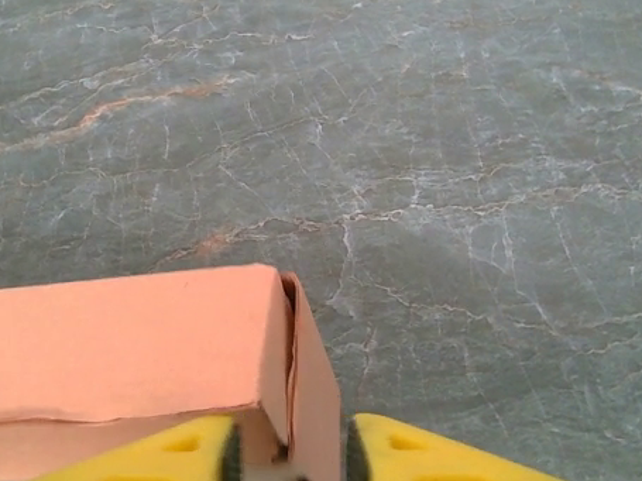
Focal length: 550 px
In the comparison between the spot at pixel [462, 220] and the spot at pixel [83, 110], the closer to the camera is the spot at pixel [462, 220].
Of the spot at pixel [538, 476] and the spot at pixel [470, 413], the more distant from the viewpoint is the spot at pixel [470, 413].
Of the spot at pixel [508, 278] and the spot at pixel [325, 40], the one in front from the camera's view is the spot at pixel [508, 278].
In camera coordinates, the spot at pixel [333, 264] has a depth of 24.4 centimetres.
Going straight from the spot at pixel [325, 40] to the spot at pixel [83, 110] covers 14.2 centimetres.
